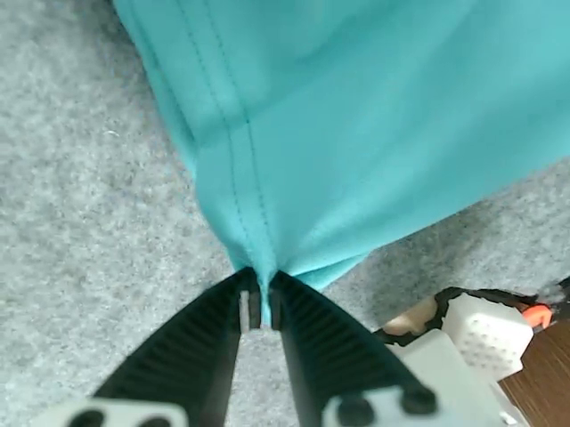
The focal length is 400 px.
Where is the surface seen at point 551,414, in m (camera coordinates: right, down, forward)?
(0.224, 0.167, 0.332)

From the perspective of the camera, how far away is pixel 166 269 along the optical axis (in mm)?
169

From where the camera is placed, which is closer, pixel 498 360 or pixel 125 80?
pixel 125 80

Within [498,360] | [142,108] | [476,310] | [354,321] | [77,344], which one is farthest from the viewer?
[498,360]

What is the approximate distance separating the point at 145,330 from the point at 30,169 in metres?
0.091

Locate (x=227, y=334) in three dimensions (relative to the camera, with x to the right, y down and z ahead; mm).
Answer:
(-14, 30, 102)

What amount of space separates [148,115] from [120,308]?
91 mm

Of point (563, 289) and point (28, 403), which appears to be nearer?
point (28, 403)

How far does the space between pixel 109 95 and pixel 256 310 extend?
80mm

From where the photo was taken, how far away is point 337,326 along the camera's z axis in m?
0.102

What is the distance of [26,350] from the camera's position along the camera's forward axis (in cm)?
17.9

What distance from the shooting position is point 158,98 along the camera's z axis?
123mm

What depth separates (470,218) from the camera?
189mm

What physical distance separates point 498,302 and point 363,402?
0.185 metres

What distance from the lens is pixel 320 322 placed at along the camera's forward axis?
0.104m

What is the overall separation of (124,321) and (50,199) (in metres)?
0.068

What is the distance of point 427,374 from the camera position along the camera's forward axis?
0.203m

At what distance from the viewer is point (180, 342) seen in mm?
95

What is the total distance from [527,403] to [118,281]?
0.356 meters

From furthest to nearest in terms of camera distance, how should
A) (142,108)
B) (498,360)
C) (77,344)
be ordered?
(498,360)
(77,344)
(142,108)

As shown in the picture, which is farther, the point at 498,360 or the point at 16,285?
the point at 498,360

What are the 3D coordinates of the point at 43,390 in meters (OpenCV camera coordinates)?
(-0.118, 0.086, 0.197)

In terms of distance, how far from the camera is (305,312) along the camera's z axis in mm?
109
